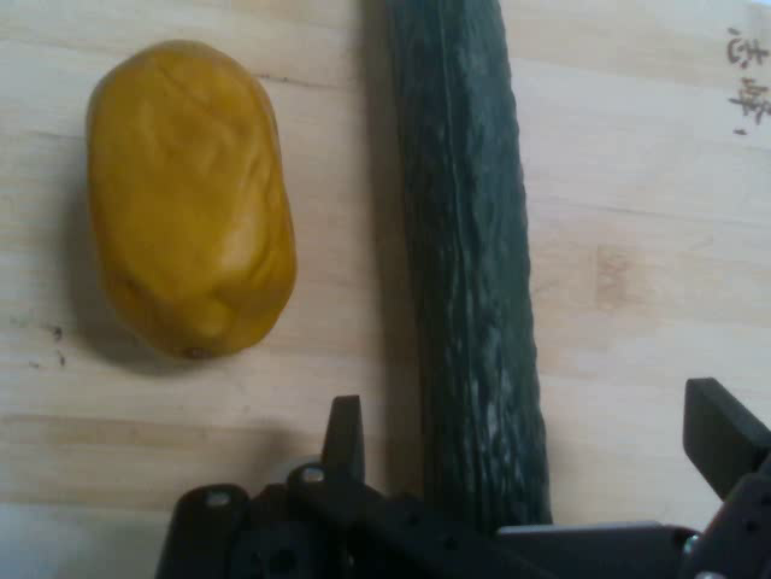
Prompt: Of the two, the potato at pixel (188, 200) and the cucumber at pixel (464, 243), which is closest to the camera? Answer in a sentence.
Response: Of the cucumber at pixel (464, 243) and the potato at pixel (188, 200), the one nearer the lens is the potato.

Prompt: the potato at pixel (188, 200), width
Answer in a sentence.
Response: The real width of the potato at pixel (188, 200) is roughly 5 cm.

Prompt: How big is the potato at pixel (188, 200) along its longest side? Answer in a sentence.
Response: Measured end to end, the potato at pixel (188, 200) is approximately 8 cm.

